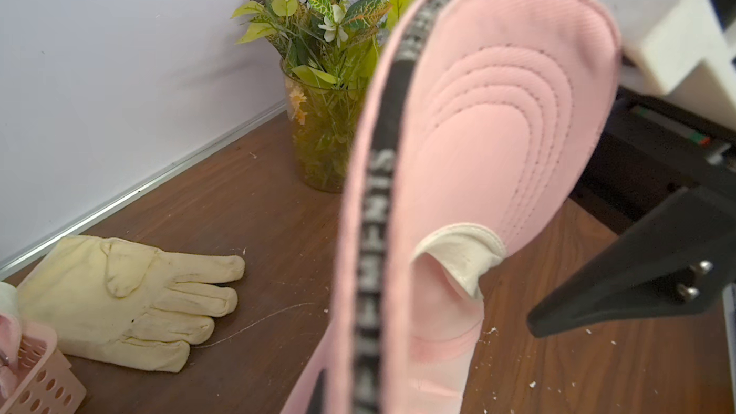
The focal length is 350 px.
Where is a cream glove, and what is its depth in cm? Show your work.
Pixel: (128, 301)
Endpoints: (118, 364), (136, 243)
Span in pixels = √((136 − 118)² + (364 − 243)²) = 122 px
Physical span ≈ 13.2 cm
Depth = focal length × physical span / span in pixels = 350 × 13.2 / 122 = 37.9 cm
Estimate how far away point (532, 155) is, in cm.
11.2
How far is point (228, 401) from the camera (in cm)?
32.7
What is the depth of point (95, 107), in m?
0.455
